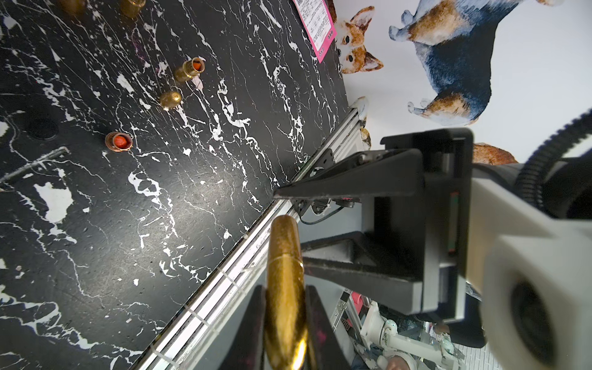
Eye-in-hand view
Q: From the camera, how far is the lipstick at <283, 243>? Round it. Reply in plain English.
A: That's 0.12 meters.
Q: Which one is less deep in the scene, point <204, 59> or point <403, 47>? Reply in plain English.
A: Point <204, 59> is closer.
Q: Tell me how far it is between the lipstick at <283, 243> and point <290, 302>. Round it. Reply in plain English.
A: approx 0.03 meters
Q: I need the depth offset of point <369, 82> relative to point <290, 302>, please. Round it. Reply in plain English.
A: About 0.53 meters further away.
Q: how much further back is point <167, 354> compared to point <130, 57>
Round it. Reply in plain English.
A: 0.07 meters more distance.
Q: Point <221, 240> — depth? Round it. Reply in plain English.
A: It's about 0.37 meters away.
